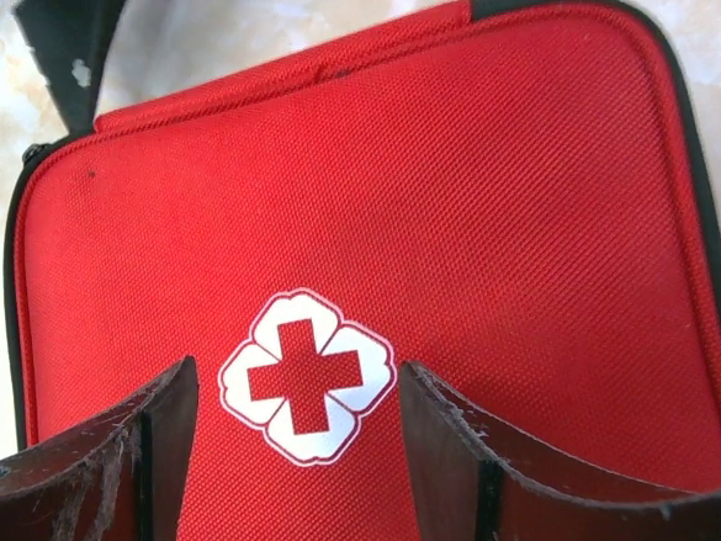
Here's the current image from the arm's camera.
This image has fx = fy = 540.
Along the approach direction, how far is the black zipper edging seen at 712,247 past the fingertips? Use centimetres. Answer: 2.9 cm
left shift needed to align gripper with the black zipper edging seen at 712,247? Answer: no
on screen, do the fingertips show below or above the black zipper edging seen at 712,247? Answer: below
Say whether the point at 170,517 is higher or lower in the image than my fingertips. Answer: lower
